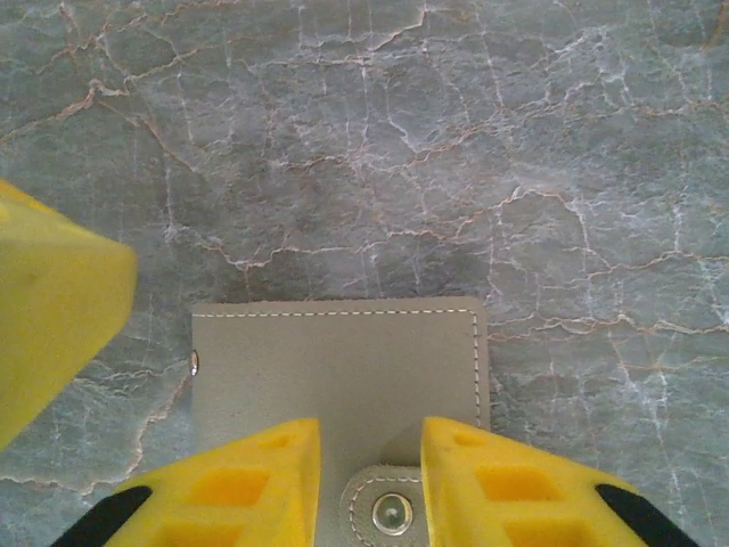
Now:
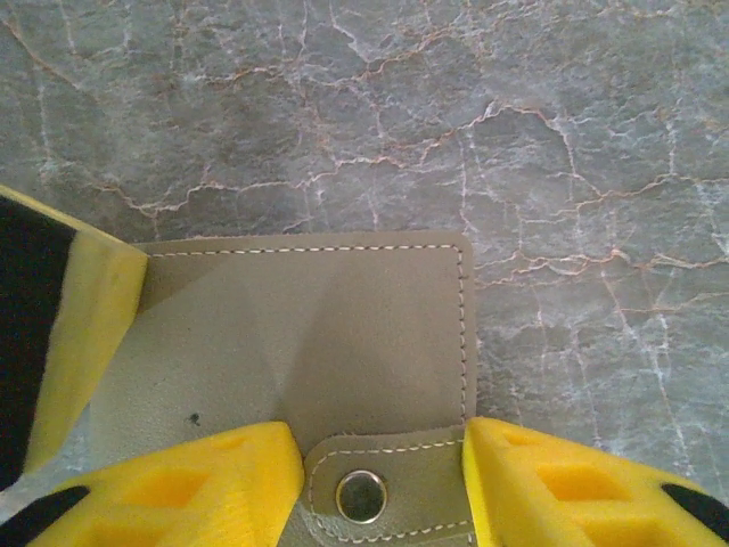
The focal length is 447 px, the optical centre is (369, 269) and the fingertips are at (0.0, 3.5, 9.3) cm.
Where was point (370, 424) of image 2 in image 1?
[401, 457]
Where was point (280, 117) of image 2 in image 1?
[345, 196]
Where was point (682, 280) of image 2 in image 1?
[682, 344]
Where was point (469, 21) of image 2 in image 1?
[502, 118]
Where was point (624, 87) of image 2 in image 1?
[636, 175]
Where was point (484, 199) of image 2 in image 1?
[508, 268]
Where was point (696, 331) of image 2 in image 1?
[694, 388]
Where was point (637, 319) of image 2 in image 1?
[639, 375]
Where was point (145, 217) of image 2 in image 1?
[239, 270]
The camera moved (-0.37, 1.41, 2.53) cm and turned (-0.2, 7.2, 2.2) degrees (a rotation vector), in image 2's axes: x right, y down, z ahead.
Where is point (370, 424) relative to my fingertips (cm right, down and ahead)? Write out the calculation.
Same point in image 1: (401, 457)
Lens distortion: too large to triangulate
Estimated depth ≈ 9.2 cm
Right of the camera = (x − centre x) × depth ÷ focal length = (370 − 369) × 9.2 ÷ 447 = 0.0 cm
Down from the camera = (y − centre y) × depth ÷ focal length = (424 − 269) × 9.2 ÷ 447 = 3.2 cm
Offset = (right, down, depth) − fingertips = (0.0, 3.2, 9.2) − (0.0, 3.5, 9.3) = (0.0, -0.3, -0.1) cm
Between the fingers? yes
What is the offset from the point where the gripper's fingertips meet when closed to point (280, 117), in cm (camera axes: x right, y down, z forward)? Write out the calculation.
Same point in image 1: (345, 196)
Lens distortion: small
With the camera's turn undone = (345, 196) rotated by (0.2, -7.2, -2.2) degrees = (285, 195)
Parallax in y = 195 − 117 = 78 px
Pixels from centre = 195 − 269 = -74 px
Depth = (focal length × move down − pixels from centre × move ahead) ÷ parallax = (447 × 1.41 − (-74) × 2.53) ÷ 78 = (630.27 − (-187.22)) ÷ 78 = 817.49 ÷ 78 = 10.5 cm
Right of the camera = (x − centre x) × depth ÷ focal length = (280 − 369) × 10.5 ÷ 447 = -2.1 cm
Down from the camera = (y − centre y) × depth ÷ focal length = (117 − 269) × 10.5 ÷ 447 = -3.6 cm
Offset = (right, down, depth) − fingertips = (-2.1, -3.6, 10.5) − (0.0, 3.5, 9.3) = (-2.1, -7.1, 1.2) cm
Between the fingers? no
